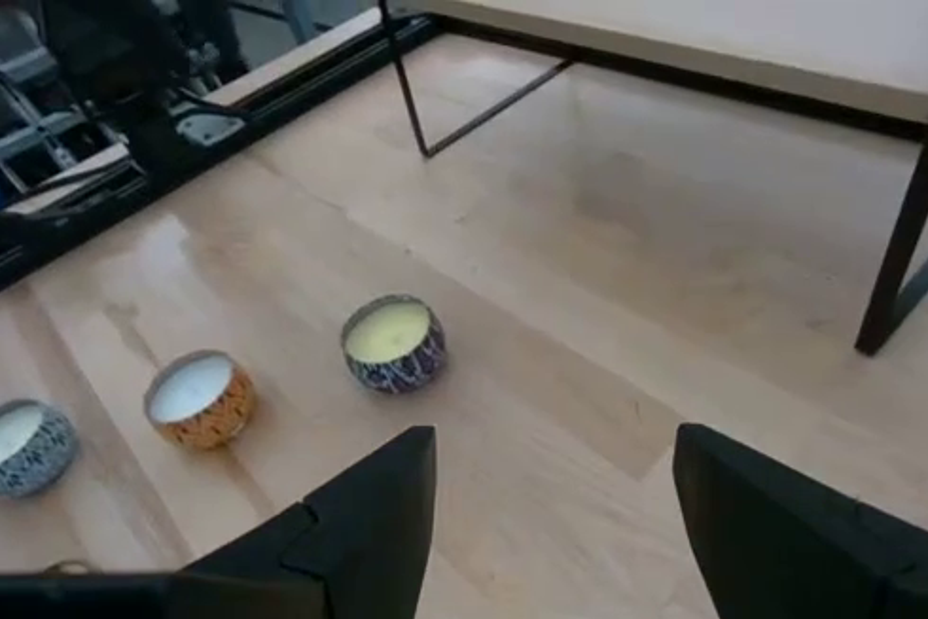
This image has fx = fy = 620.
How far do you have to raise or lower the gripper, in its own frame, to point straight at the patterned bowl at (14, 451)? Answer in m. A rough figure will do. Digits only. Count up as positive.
-0.13

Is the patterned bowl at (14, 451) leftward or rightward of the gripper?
left

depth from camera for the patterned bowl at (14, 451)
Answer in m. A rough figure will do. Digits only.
0.37

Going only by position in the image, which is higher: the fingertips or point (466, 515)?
The fingertips.

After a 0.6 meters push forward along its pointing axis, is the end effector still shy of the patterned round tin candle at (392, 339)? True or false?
False.

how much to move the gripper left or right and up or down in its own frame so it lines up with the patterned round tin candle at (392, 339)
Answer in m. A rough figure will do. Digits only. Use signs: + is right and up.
[-0.07, -0.07]

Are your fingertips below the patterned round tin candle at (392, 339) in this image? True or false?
True.

